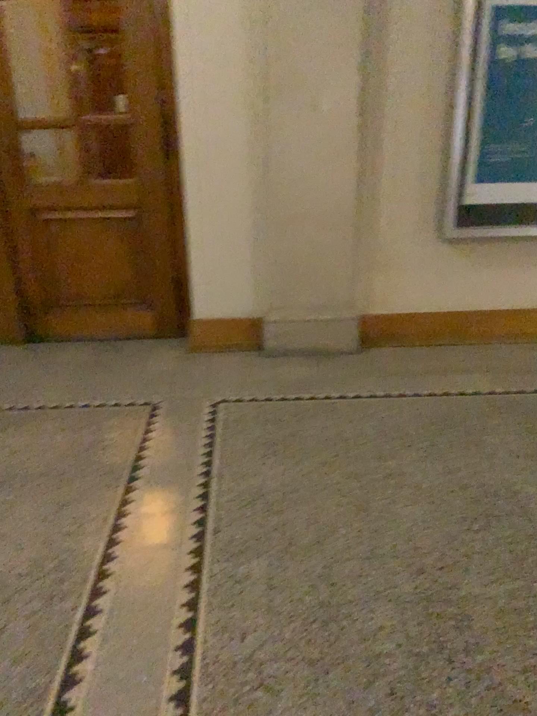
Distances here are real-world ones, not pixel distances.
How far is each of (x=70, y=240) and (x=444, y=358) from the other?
2.52 m

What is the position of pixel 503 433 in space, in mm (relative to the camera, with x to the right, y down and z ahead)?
(1109, 392, 2777)

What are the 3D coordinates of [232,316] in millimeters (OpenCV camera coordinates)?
(-227, -220, 3809)

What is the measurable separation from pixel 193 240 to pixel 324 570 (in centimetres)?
244

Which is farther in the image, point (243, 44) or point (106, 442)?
point (243, 44)

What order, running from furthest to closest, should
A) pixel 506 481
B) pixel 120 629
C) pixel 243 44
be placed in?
pixel 243 44
pixel 506 481
pixel 120 629

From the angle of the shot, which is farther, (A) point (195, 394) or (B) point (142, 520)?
(A) point (195, 394)

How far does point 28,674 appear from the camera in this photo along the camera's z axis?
1650mm

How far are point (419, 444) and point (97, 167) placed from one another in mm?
2546

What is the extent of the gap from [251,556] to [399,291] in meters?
2.27

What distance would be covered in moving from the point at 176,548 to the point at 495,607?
3.52 feet

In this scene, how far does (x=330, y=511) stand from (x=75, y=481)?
1.08 m

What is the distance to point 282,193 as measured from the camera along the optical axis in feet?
11.5

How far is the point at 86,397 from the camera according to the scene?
3.29 meters

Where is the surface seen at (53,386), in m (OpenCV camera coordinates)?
(-1.24, 0.21, 3.43)

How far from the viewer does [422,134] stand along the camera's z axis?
137 inches

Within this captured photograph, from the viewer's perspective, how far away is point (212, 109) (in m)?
3.51

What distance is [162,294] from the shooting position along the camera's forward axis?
3.92 meters

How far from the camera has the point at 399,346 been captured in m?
3.86

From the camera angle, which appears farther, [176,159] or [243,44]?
[176,159]

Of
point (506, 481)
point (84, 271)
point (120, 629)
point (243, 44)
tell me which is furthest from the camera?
point (84, 271)

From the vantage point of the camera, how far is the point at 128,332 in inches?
162

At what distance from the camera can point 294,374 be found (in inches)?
138
